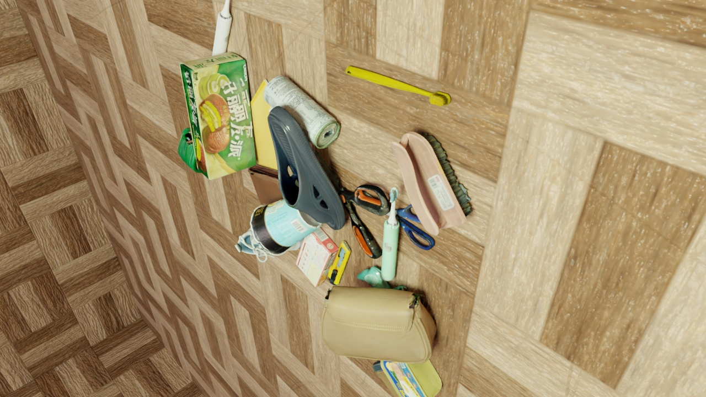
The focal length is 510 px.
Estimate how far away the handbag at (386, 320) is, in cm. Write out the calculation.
Edge pixels: (321, 318), (436, 329)
Real span parallel to the image plane ≈ 20.7 cm
Span in pixels = √((436 − 321)² + (329 − 318)²) = 116 px
Distance from the camera = focal length × real span / span in pixels = 510 × 20.7 / 116 = 91.0 cm
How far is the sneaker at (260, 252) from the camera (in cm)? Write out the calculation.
Edge pixels: (239, 236), (297, 250)
Real span parallel to the image plane ≈ 13.9 cm
Span in pixels = √((297 − 239)² + (250 − 236)²) = 60 px
Distance from the camera = focal length × real span / span in pixels = 510 × 13.9 / 60 = 118.2 cm
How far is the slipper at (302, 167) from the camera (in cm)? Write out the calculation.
Edge pixels: (273, 108), (339, 229)
Real span parallel to the image plane ≈ 24.5 cm
Span in pixels = √((339 − 273)² + (229 − 108)²) = 138 px
Distance from the camera = focal length × real span / span in pixels = 510 × 24.5 / 138 = 90.5 cm
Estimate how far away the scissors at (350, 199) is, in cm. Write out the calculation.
Edge pixels: (318, 153), (370, 257)
Real span parallel to the image plane ≈ 20.9 cm
Span in pixels = √((370 − 318)² + (257 − 153)²) = 116 px
Distance from the camera = focal length × real span / span in pixels = 510 × 20.9 / 116 = 91.9 cm
